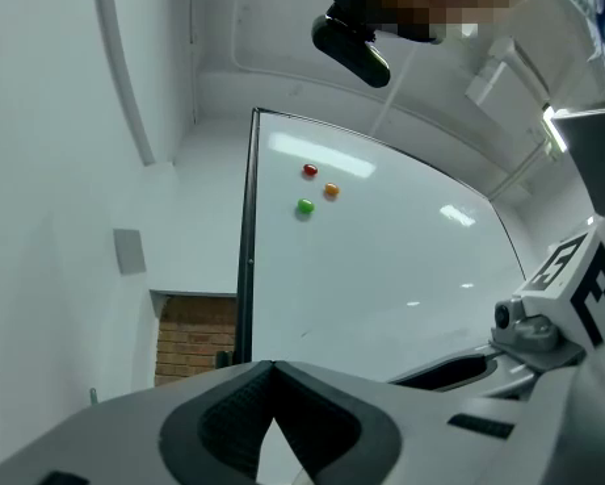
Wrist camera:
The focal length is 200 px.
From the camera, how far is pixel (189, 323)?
roughly 86 cm
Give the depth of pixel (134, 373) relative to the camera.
roughly 54 cm
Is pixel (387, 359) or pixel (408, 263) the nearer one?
pixel (387, 359)
